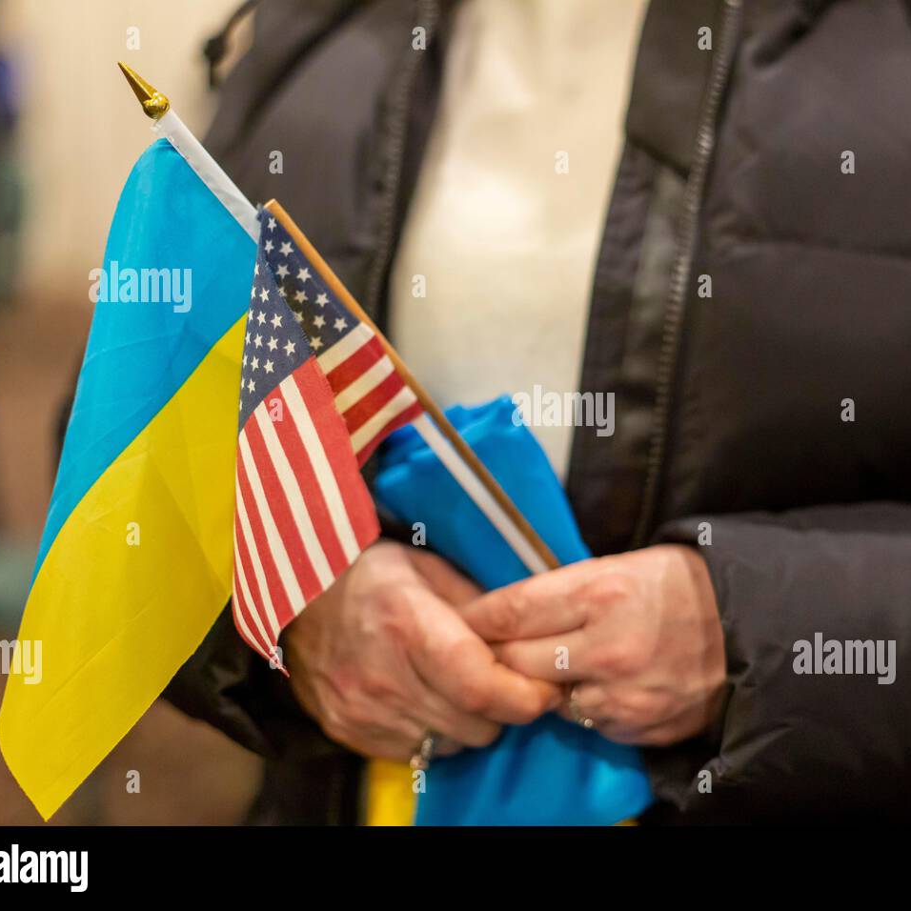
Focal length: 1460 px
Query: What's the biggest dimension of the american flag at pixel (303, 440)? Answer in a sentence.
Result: The actual length of the american flag at pixel (303, 440) is close to 0.152 meters.
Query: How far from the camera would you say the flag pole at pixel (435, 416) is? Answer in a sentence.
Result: Looking through the camera, the flag pole at pixel (435, 416) is about 0.545 meters away.
